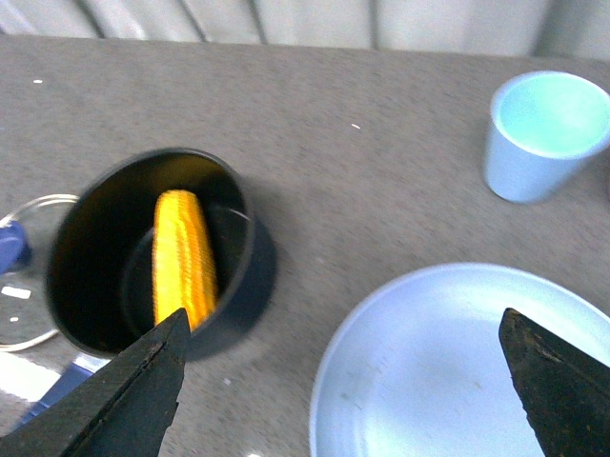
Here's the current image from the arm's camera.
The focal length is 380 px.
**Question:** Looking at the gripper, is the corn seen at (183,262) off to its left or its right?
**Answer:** left

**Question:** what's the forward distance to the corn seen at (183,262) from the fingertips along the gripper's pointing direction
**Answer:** 17.9 centimetres

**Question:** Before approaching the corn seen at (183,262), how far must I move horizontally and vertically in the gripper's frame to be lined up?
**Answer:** 10.8 centimetres left / 10.5 centimetres down

